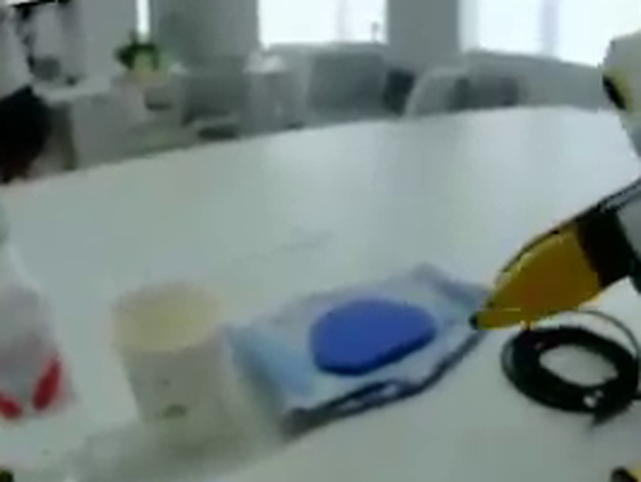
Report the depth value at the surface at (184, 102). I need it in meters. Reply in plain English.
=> It's about 2.99 m away.
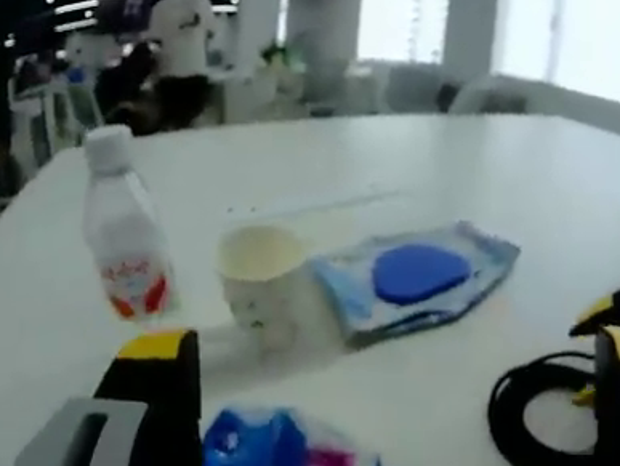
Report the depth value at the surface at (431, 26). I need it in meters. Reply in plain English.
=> It's about 2.81 m away.
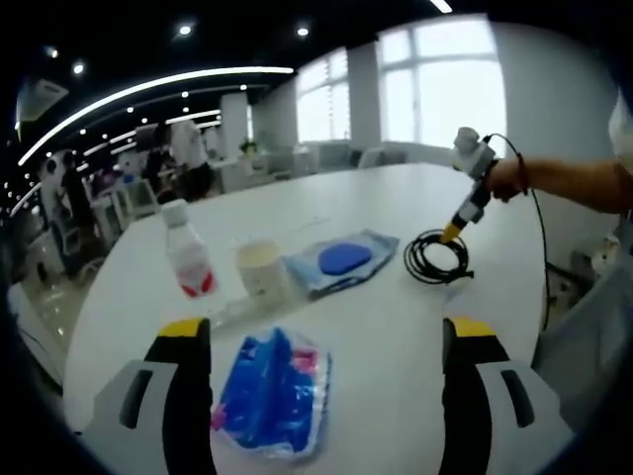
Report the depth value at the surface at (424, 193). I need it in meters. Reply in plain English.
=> It's about 0.80 m away.
